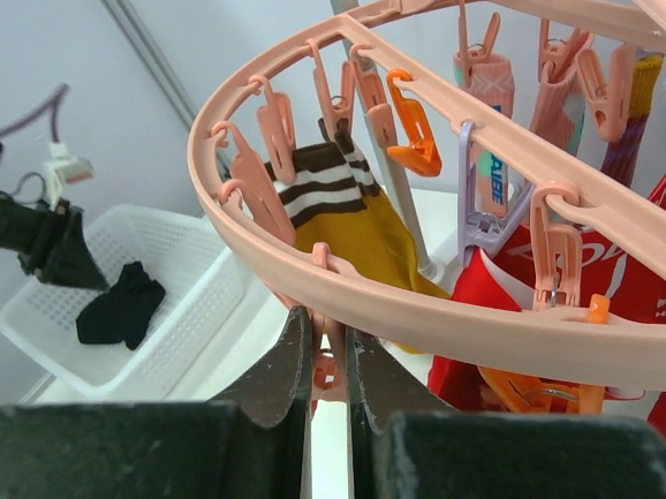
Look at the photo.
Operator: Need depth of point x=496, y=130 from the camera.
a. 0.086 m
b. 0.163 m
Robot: b. 0.163 m
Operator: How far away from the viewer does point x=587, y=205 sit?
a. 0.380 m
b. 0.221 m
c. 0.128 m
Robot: c. 0.128 m
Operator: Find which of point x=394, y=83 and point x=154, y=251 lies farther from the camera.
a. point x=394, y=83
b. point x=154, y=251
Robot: b. point x=154, y=251
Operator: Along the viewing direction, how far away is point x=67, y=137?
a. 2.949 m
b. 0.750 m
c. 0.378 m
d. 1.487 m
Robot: b. 0.750 m
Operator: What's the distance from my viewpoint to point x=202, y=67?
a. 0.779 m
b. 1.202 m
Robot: a. 0.779 m
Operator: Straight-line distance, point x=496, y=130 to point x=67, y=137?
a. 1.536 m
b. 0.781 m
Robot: b. 0.781 m
